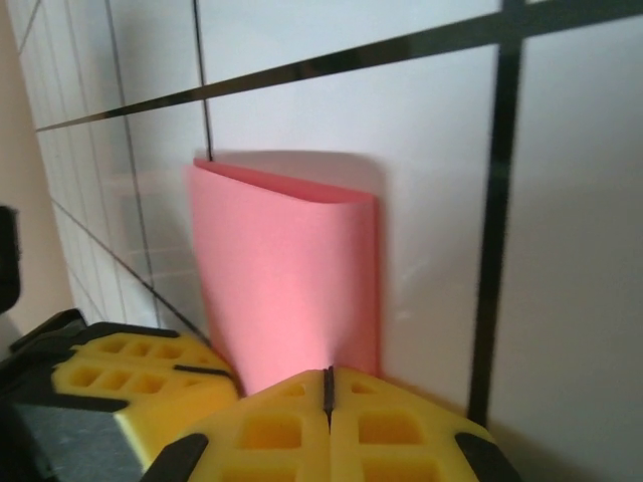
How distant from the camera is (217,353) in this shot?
0.537 feet

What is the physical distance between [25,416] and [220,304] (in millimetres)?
69

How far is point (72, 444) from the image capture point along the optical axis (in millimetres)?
127

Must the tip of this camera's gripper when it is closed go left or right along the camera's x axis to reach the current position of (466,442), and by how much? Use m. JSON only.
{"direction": "right", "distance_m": 0.020}

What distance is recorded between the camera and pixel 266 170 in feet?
0.350

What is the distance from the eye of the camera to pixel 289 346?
114mm

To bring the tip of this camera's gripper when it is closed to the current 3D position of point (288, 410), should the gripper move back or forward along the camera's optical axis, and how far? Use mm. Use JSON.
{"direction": "back", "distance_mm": 22}

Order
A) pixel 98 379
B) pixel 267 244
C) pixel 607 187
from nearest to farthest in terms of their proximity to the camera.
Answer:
pixel 607 187
pixel 267 244
pixel 98 379

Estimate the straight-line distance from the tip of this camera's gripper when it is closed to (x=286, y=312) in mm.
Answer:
26

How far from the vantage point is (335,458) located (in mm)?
58

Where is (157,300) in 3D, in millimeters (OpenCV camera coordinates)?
(-94, 32, 226)

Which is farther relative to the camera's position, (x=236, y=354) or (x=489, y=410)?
(x=236, y=354)

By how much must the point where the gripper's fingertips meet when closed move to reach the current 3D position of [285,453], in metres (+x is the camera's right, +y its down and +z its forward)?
(-0.007, -0.004, -0.035)

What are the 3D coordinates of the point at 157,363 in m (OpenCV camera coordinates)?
(-0.062, 0.045, 0.150)

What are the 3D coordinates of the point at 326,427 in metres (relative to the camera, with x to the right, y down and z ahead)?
(0.001, 0.030, 0.065)

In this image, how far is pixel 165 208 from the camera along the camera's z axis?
181 millimetres

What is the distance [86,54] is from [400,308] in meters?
0.262

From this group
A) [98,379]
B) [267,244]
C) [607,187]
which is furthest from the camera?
[98,379]

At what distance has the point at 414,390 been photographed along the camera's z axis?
8.0cm

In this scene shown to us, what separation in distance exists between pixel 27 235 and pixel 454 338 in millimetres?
736

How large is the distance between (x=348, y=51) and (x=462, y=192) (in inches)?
1.41

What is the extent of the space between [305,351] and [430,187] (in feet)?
0.197

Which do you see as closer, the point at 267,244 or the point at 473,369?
the point at 473,369

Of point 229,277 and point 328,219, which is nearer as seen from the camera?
point 328,219

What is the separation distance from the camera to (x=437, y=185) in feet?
0.218

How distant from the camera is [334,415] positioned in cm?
6.8

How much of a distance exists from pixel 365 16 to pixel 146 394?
12.9cm
